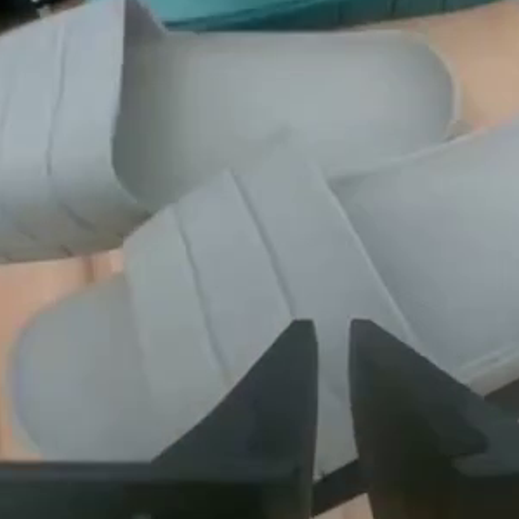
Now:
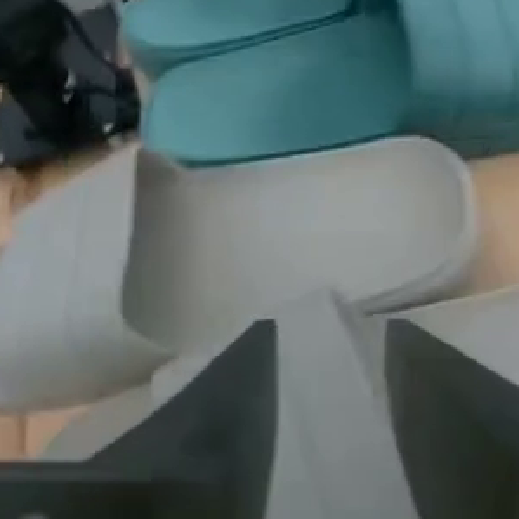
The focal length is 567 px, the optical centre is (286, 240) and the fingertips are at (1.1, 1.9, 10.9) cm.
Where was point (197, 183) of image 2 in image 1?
[175, 44]
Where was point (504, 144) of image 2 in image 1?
out of view
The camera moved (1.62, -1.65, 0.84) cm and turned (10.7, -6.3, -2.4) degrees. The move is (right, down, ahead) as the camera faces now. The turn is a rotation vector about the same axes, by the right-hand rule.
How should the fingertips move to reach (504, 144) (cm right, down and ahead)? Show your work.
In image 1: out of view, so can't triangulate
Estimated depth ≈ 27.7 cm
Right of the camera = (x − centre x) × depth ÷ focal length = (504 − 286) × 27.7 ÷ 567 = 10.7 cm
Down from the camera = (y − centre y) × depth ÷ focal length = (144 − 240) × 27.7 ÷ 567 = -4.7 cm
From the fingertips = (right, down, depth) − fingertips = (10.7, -4.7, 27.7) − (1.1, 1.9, 10.9) = (9.6, -6.6, 16.8) cm
Between the fingers? no
